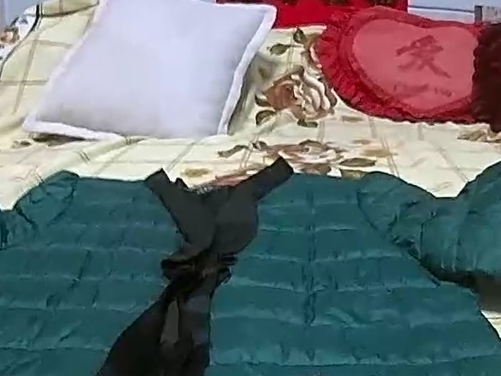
Toward which side of the frame must the red heart cushion located at 413,62 be moved to get to the white pillow located at 160,66? Say left or right. Answer: Left.
Quick check: is the red heart cushion located at 413,62 too wide for fingers that open to 20 cm? Return a boolean. Answer: True
